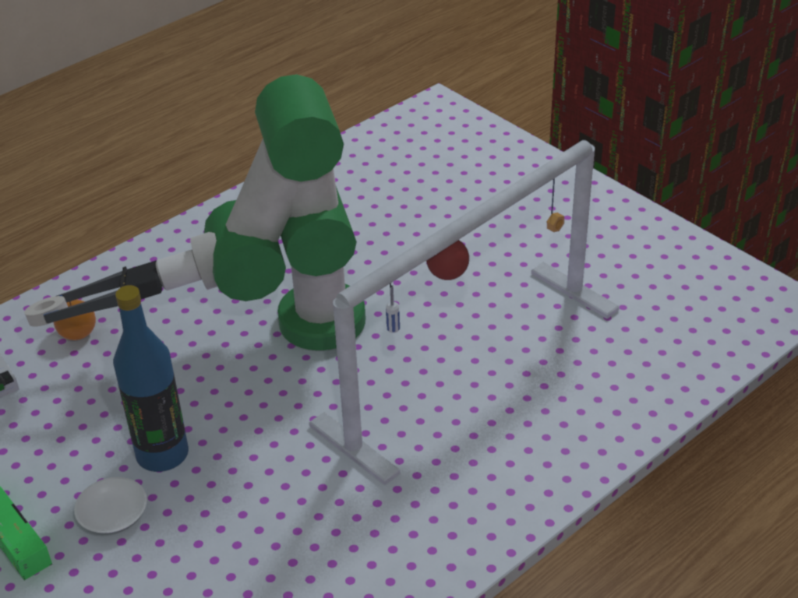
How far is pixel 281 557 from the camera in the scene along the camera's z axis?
5.571 feet

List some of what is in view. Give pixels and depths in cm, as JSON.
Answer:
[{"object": "nut", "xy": [555, 222], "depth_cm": 191.2}, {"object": "screwdriver", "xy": [392, 314], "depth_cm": 173.5}]

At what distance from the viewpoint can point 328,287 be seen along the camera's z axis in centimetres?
195.1

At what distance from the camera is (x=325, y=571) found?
1.680 m

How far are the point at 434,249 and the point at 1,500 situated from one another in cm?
67.3

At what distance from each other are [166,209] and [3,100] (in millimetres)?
889

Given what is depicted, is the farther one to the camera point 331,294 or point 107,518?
point 331,294

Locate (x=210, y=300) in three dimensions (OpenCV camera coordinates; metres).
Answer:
(-0.306, 0.003, 2.095)

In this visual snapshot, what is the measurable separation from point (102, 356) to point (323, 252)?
401 mm

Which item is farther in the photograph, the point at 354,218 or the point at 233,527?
the point at 354,218

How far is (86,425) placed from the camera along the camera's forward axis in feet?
6.202

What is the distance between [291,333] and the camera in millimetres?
1990

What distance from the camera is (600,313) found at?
203.8 cm

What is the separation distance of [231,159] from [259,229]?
221.2 centimetres

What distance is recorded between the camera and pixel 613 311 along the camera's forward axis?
6.682 feet

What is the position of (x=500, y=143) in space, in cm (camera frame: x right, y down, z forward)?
(19.1, -29.1, 241.3)

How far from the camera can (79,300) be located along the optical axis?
2021 mm

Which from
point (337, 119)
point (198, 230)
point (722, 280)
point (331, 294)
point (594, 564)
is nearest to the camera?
point (331, 294)
